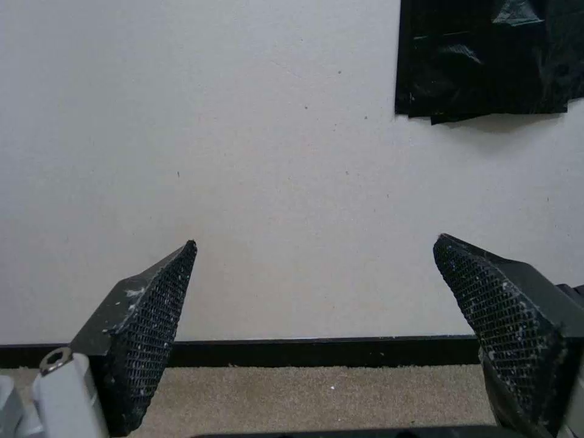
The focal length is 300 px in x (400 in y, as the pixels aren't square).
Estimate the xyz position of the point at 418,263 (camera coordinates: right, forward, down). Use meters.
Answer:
(0.256, 0.591, 0.062)

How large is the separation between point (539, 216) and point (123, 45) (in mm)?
757

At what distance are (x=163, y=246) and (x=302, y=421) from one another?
14.84 inches

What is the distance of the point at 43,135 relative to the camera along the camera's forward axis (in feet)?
1.767

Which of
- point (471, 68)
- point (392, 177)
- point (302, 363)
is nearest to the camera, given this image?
point (471, 68)

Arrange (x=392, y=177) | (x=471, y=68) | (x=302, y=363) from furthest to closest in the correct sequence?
(x=302, y=363) > (x=392, y=177) > (x=471, y=68)

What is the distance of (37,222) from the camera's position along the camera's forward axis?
0.607 m

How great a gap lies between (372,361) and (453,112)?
407 millimetres

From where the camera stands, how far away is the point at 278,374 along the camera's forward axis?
66.0 cm

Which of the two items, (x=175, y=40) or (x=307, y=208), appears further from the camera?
(x=307, y=208)

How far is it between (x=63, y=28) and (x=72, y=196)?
0.232 m

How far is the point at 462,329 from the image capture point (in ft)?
2.024

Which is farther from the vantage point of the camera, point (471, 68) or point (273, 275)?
point (273, 275)

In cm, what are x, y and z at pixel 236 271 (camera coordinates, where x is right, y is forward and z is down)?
(-11.1, 60.7, 7.4)

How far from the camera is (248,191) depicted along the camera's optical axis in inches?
21.48

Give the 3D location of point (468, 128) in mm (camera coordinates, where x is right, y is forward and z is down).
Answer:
(308, 510, -123)

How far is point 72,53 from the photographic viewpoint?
0.484 metres

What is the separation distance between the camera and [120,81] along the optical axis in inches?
19.50

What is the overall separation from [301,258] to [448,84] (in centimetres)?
34.8

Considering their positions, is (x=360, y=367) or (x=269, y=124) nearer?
(x=269, y=124)

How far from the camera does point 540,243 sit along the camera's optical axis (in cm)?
55.1

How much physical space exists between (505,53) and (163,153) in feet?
1.858

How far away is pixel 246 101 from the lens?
1.608ft
